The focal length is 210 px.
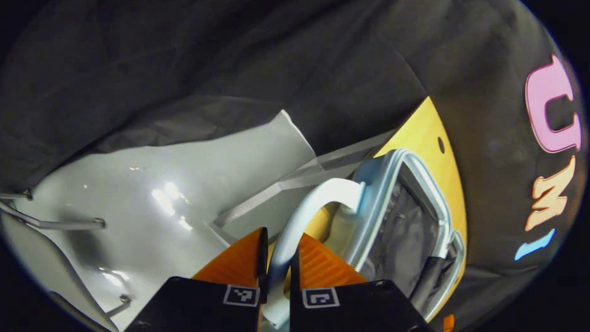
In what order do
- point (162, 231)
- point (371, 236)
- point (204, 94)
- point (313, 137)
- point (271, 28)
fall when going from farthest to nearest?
point (313, 137)
point (162, 231)
point (204, 94)
point (271, 28)
point (371, 236)

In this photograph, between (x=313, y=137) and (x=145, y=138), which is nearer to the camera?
(x=145, y=138)

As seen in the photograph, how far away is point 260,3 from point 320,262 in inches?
18.44

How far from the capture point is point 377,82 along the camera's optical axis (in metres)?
0.666

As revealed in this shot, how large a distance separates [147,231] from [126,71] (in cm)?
76.8

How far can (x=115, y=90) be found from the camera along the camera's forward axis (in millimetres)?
297

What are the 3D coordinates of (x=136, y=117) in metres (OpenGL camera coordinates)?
(-0.504, 0.165, -0.486)

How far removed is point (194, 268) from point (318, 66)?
1.151 metres

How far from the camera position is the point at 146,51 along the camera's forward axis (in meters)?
0.252

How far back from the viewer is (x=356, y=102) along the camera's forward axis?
790 millimetres

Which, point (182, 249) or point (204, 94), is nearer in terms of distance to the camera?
point (204, 94)

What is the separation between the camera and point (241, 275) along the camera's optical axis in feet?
0.271

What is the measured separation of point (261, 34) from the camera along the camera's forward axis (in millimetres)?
397

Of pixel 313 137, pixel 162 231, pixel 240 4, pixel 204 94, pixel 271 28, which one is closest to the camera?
pixel 240 4

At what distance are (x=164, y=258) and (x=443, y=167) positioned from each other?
1.153m

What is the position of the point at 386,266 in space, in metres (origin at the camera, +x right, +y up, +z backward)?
(0.111, -0.138, -0.199)

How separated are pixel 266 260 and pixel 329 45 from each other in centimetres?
74.0

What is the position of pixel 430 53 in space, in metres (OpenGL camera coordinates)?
(0.451, 0.397, -0.451)

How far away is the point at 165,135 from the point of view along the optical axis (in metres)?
0.684

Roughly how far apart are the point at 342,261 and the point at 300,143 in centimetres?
111.8

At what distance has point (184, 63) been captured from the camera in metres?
0.367

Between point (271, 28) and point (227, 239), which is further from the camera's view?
point (227, 239)

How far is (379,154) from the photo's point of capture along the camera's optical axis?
0.966 ft
